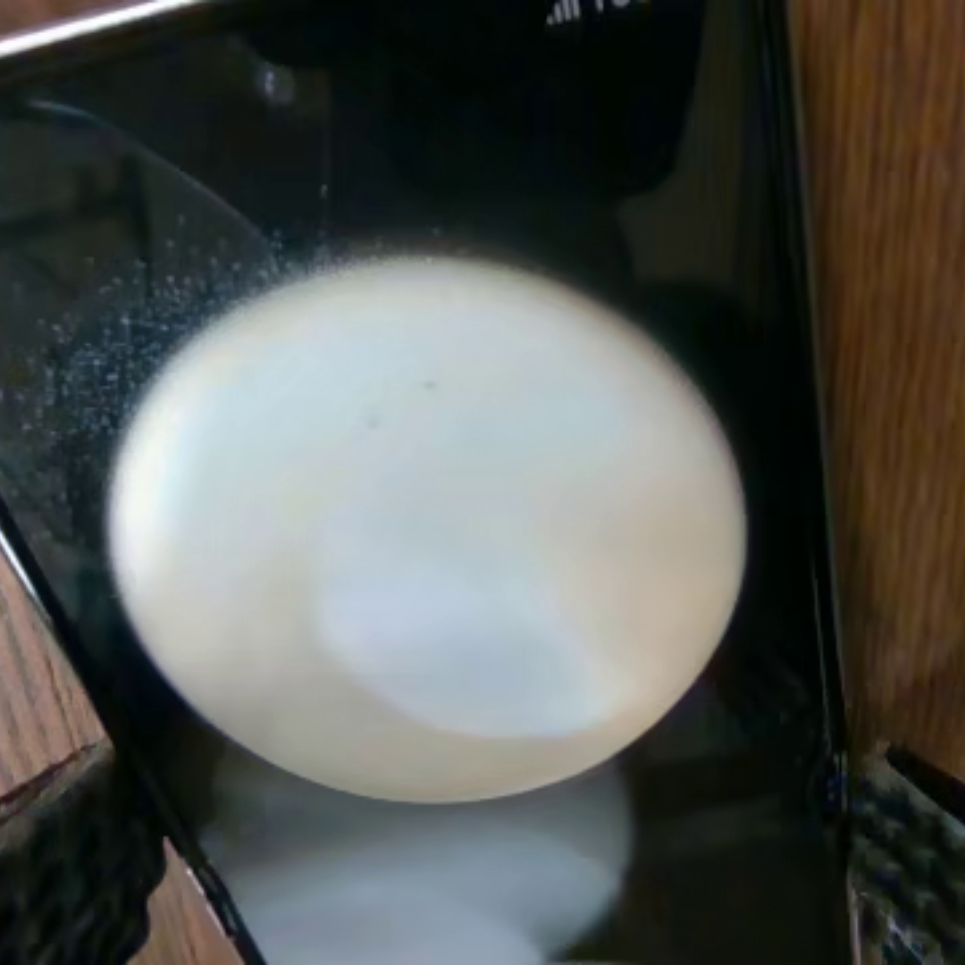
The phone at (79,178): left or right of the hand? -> For the phone at (79,178), it's left.
